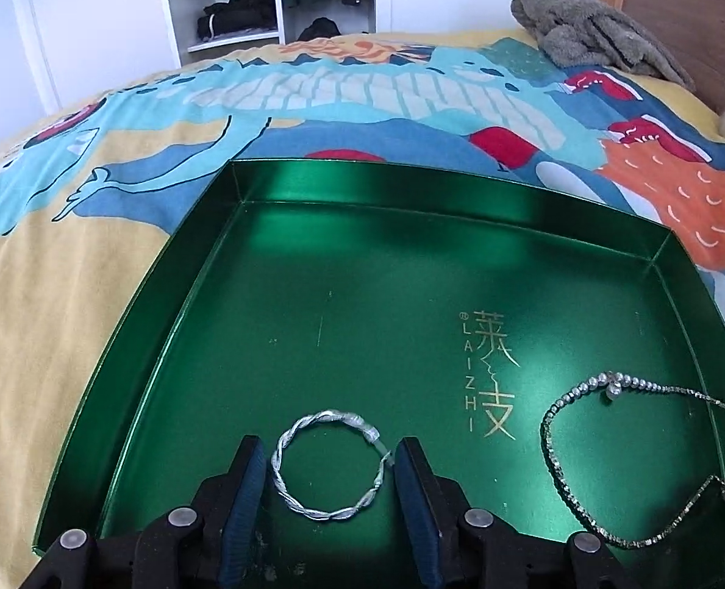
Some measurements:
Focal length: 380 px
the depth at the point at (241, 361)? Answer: 15.1 centimetres.
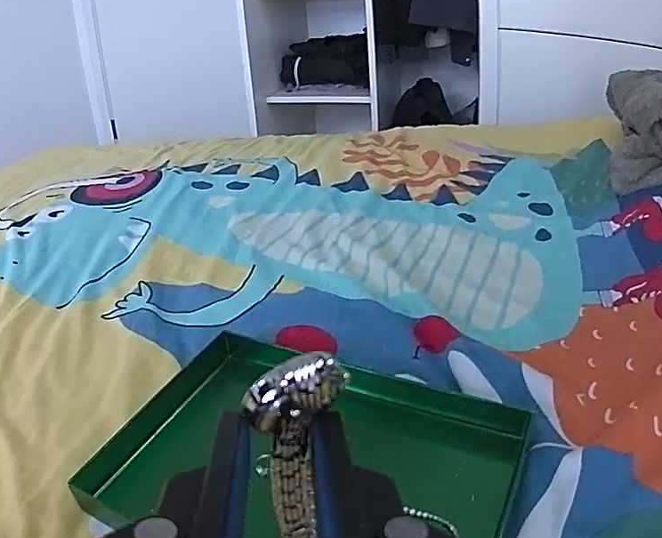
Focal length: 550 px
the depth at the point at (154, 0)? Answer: 214.9 centimetres.
